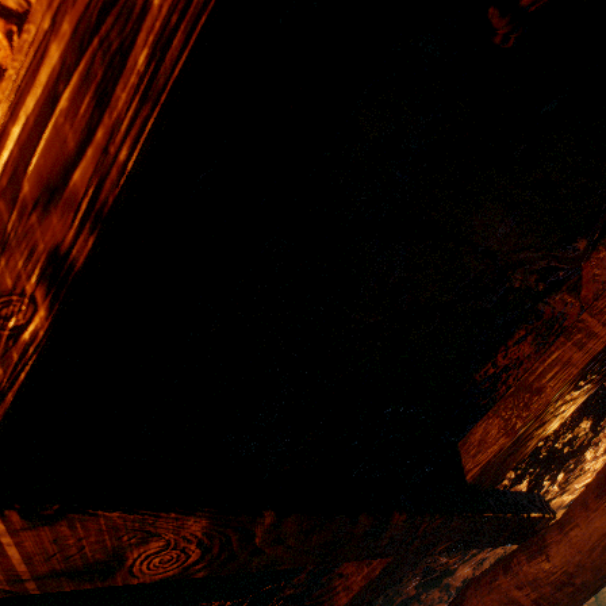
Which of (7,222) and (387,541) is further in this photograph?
(387,541)

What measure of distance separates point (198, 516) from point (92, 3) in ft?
3.21

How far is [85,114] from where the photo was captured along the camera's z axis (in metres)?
0.57

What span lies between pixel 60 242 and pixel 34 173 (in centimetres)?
10

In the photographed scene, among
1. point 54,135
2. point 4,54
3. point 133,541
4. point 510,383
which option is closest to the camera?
point 54,135

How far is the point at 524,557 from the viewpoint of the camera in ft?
6.63

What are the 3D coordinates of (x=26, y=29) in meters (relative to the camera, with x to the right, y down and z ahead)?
(-0.30, -0.30, 0.53)

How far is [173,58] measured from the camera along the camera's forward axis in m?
0.57

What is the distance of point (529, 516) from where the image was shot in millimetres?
2092

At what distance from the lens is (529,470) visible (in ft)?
8.38

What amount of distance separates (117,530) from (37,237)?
0.66m

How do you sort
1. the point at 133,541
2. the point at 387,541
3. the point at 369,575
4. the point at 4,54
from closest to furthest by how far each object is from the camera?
the point at 4,54, the point at 133,541, the point at 387,541, the point at 369,575

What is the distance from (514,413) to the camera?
177 centimetres

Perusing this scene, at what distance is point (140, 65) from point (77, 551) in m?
0.93

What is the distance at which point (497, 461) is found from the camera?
1.83 m

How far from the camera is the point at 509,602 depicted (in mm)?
2019

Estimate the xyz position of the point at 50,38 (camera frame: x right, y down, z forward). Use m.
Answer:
(-0.28, -0.29, 0.53)

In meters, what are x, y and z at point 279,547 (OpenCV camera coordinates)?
(-0.06, 0.72, 1.26)

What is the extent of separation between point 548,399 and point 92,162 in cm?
179

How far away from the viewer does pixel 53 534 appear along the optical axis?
882 mm

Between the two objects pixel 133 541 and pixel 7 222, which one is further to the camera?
pixel 133 541

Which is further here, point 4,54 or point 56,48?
point 4,54

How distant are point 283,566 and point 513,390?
1.18 metres
